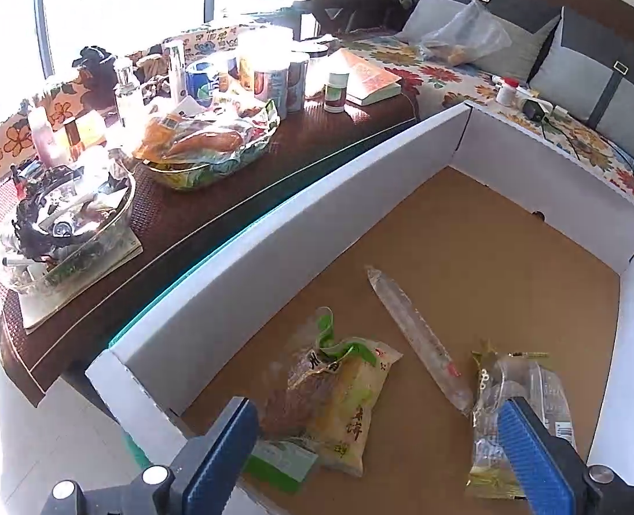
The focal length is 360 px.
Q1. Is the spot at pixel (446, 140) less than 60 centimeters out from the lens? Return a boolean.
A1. True

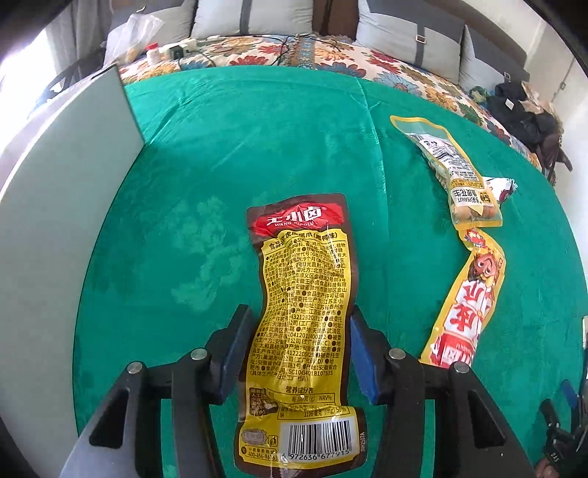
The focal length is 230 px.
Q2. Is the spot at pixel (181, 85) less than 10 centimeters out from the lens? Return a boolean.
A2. False

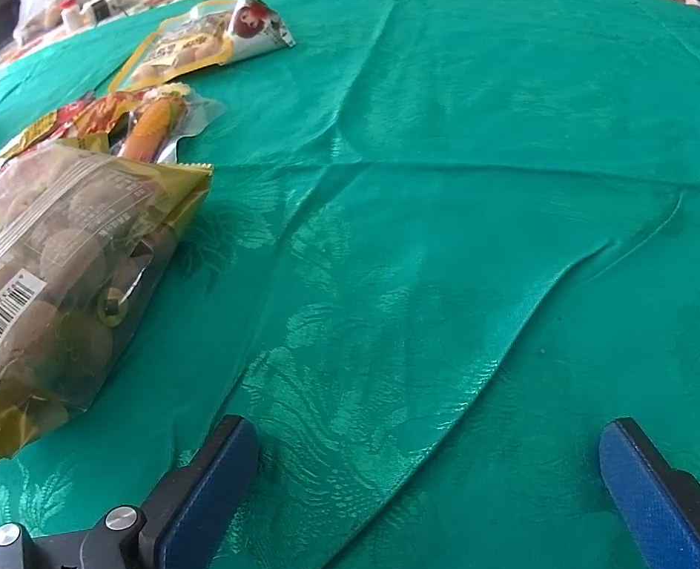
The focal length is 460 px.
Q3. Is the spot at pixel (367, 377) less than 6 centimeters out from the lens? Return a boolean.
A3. False

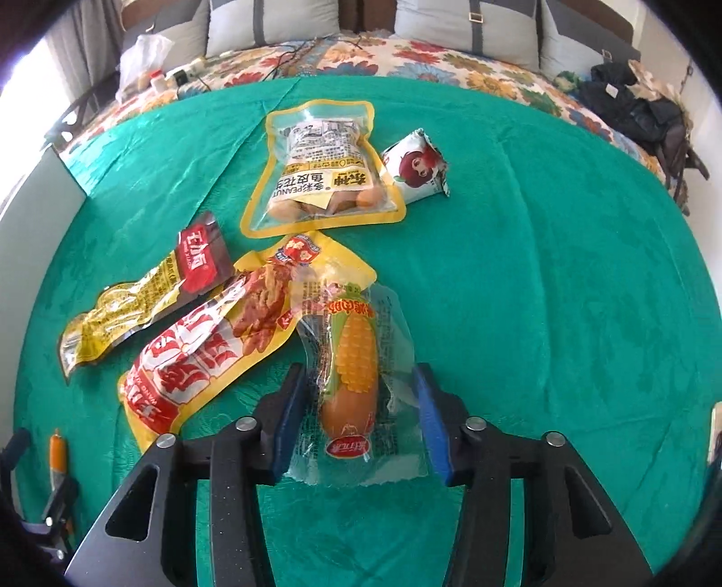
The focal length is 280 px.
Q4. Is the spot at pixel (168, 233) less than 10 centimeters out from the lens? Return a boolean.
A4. False

